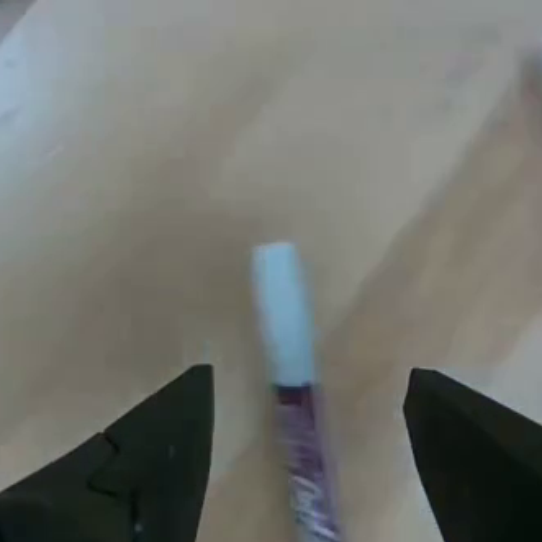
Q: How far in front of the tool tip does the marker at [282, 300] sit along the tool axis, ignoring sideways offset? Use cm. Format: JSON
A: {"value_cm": 1.6}
